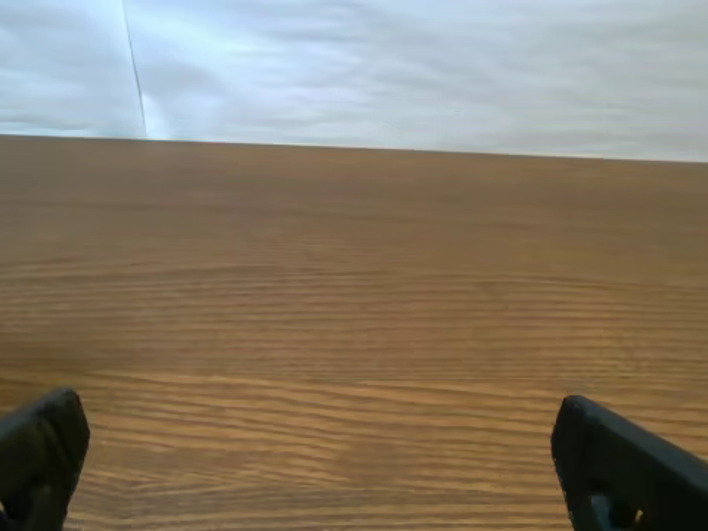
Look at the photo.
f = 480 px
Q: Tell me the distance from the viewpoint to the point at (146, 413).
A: 283 millimeters
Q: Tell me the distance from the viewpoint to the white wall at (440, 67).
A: 578 millimeters
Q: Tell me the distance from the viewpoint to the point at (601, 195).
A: 574 millimeters
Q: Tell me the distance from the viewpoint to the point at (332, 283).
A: 404 millimeters
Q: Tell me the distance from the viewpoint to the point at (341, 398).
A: 308 millimeters
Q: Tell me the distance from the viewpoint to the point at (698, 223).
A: 536 millimeters
